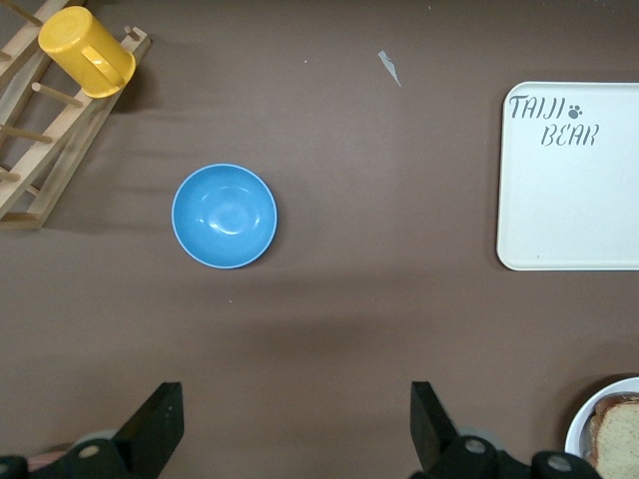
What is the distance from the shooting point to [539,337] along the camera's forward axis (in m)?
0.573

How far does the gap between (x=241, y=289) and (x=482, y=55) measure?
1.543 feet

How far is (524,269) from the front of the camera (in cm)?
56.0

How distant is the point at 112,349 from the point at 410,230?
1.523 ft

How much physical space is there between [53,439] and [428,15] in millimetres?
812

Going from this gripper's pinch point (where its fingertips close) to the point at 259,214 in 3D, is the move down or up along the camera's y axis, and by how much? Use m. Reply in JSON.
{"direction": "up", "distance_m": 0.103}

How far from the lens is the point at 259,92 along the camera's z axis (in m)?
0.527

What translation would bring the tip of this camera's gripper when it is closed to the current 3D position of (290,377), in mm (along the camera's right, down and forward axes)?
(-37, 134, 403)

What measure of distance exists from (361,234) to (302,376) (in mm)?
227

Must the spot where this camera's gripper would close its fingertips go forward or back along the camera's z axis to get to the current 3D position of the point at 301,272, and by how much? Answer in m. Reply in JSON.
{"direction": "forward", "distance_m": 0.389}

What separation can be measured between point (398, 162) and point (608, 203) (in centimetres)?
31.2

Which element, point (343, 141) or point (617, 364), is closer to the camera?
point (343, 141)

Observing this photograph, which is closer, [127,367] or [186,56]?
[186,56]

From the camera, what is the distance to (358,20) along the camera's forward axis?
52.1 centimetres

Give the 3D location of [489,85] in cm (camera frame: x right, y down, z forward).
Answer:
(23.3, -22.1, 53.5)

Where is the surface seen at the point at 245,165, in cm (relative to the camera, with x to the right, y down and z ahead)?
(-10.7, -10.9, 53.6)

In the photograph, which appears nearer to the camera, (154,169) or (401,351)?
(154,169)

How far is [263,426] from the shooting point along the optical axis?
574 millimetres

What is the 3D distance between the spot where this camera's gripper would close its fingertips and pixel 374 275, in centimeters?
40.2

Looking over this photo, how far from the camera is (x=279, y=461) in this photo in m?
0.580

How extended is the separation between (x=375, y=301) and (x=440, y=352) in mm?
125

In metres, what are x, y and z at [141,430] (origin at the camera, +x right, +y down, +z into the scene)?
(-0.055, 0.057, 0.117)

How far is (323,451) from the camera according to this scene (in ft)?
1.904

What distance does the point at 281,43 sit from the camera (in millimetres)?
521

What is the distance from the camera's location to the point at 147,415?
123 millimetres
